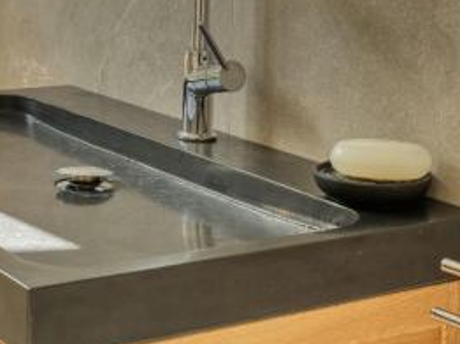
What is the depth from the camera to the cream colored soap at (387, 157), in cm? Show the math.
Edges: (329, 157), (433, 164)
True size parallel to the image plane ≈ 11.3 cm
Size in pixels = √((433 − 329)² + (164 − 157)²) = 104 px
Focal length ≈ 1290 px
Depth = focal length × true size ÷ size in pixels = 1290 × 11.3 ÷ 104 = 140.2 cm
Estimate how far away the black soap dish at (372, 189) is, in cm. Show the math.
Edges: (314, 179), (429, 192)
True size parallel to the image plane ≈ 12.5 cm
Size in pixels = √((429 − 314)² + (192 − 179)²) = 116 px
Depth = focal length × true size ÷ size in pixels = 1290 × 12.5 ÷ 116 = 139.0 cm
